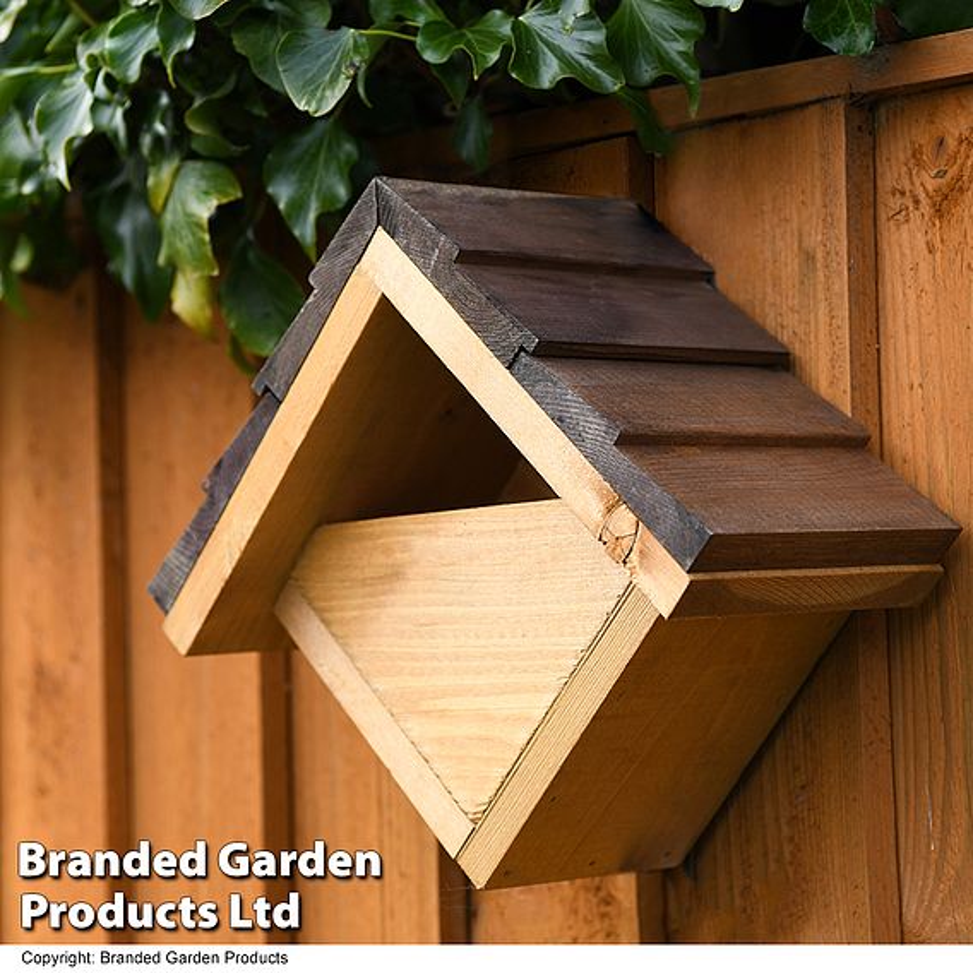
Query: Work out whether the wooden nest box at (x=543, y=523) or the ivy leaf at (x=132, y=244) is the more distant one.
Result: It would be the ivy leaf.
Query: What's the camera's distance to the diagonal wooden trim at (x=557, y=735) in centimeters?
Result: Maybe 98.1 cm.
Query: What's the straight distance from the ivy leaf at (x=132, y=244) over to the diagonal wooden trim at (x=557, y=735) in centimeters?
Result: I'd say 37.8 cm.
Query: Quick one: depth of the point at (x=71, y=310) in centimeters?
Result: I'd estimate 136.2 cm.
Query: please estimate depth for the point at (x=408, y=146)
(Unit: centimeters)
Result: It's about 117.2 cm away.
